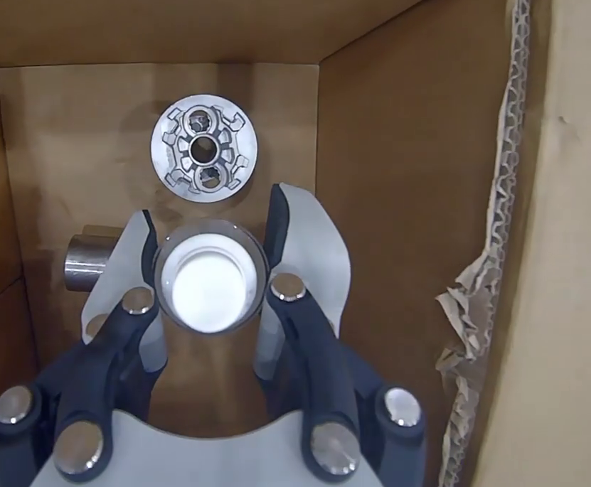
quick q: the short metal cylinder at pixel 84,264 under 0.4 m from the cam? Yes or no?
yes
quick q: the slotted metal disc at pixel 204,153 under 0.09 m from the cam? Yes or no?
no
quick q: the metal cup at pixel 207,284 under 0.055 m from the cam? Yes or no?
no
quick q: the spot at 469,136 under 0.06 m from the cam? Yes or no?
no
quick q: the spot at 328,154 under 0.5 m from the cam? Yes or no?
yes
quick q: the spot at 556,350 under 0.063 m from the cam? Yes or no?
no
